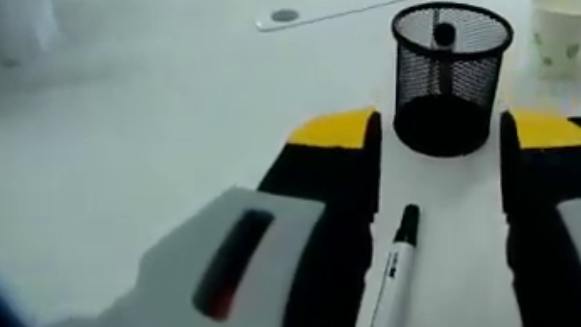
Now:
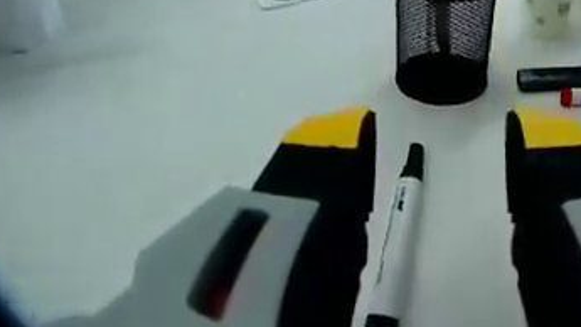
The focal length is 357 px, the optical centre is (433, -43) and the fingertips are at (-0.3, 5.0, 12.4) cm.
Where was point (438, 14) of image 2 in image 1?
[441, 72]
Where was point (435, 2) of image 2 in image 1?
[438, 60]
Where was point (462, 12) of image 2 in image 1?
[465, 71]
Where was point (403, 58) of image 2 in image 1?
[403, 101]
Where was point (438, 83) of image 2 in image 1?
[438, 132]
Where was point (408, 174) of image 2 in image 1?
[401, 239]
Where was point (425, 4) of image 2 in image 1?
[427, 61]
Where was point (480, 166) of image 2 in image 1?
[474, 224]
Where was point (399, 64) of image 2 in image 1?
[399, 108]
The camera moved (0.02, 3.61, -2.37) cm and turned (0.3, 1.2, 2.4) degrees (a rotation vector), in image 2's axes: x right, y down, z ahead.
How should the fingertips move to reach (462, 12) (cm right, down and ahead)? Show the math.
Match in image 1: (465, 71)
Lens distortion: small
Without the rotation = (465, 71) rotated by (-0.3, -1.2, -2.4) degrees = (462, 72)
Shift in y = 72 - 12 = 60 px
Pixels from centre = 72 - (-43) = 115 px
Depth = (focal length * move down - pixels from centre * move ahead) / shift = (357 * 3.61 - 115 * (-2.37)) / 60 = (1288.77 - (-272.55)) / 60 = 1561.32 / 60 = 26.0 cm
Right of the camera = (x - centre x) * depth / focal length = (462 - 433) * 26.0 / 357 = 2.1 cm
Down from the camera = (y - centre y) * depth / focal length = (12 - (-43)) * 26.0 / 357 = 4.0 cm
Offset = (right, down, depth) - fingertips = (2.1, 4.0, 26.0) - (-0.3, 5.0, 12.4) = (2.4, -1.0, 13.6) cm
Is that point where the fingertips would close? no
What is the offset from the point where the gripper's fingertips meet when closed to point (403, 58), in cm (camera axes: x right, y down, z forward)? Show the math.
Match in image 1: (403, 101)
Lens distortion: too large to triangulate
Estimated depth: about 27.9 cm
Right of the camera: about -2.4 cm
Down from the camera: about 8.1 cm
Offset = (right, down, depth) - fingertips = (-2.4, 8.1, 27.9) - (-0.3, 5.0, 12.4) = (-2.1, 3.1, 15.5) cm
Is that point where the fingertips would close? no
